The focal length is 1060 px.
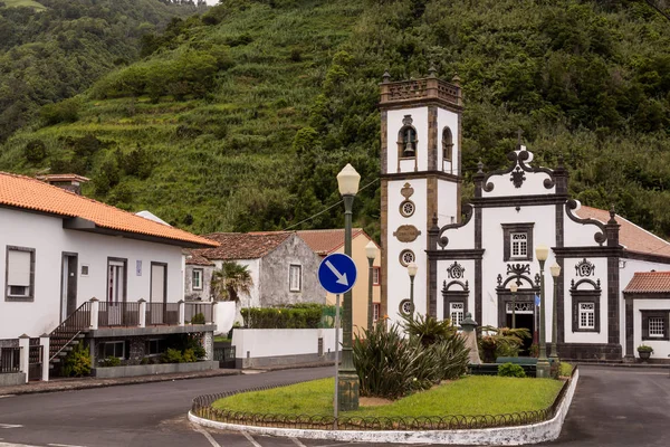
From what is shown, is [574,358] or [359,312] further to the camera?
[359,312]

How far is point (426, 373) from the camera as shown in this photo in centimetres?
2164

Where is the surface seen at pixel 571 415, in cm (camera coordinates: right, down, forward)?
(495, 402, 2214)

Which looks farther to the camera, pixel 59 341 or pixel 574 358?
pixel 574 358

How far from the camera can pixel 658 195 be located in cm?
7794

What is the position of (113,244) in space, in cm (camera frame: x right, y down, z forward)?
(-713, 66, 3394)

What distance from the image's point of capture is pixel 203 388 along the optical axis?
1105 inches

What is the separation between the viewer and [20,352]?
27406 mm

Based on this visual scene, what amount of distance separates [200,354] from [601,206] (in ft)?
144

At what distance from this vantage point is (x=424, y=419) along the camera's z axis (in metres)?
16.8

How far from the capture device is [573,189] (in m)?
79.2

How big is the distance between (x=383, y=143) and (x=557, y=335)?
1355 centimetres

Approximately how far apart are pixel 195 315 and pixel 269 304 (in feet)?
40.1

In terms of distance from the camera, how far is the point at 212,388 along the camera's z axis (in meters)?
28.0

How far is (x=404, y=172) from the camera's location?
54438 millimetres

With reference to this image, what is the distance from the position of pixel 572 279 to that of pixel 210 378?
76.1ft

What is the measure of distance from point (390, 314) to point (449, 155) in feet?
29.1

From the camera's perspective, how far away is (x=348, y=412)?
17.6 metres

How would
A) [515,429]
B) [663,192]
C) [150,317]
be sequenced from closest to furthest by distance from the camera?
[515,429], [150,317], [663,192]

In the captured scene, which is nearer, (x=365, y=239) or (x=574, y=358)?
(x=574, y=358)

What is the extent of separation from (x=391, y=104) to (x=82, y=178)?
20085mm

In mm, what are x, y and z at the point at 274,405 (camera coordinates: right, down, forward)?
(-1101, 3282, 19094)

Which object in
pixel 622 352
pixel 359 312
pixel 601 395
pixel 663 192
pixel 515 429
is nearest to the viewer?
pixel 515 429
